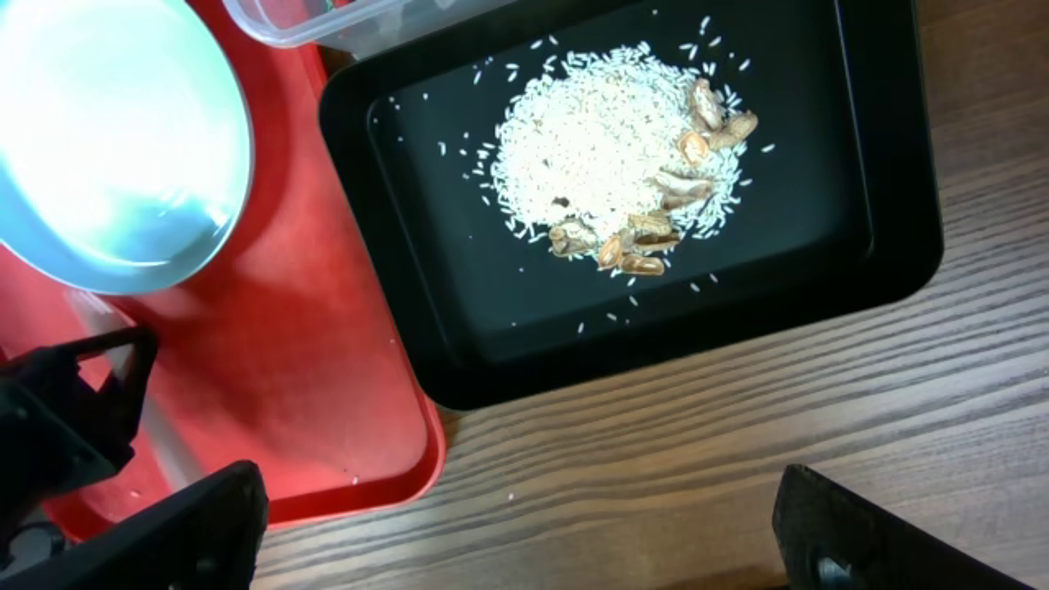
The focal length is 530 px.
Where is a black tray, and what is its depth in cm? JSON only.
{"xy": [825, 251], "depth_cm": 28.8}
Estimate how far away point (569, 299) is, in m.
0.308
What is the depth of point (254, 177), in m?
0.307
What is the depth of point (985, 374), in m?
0.299
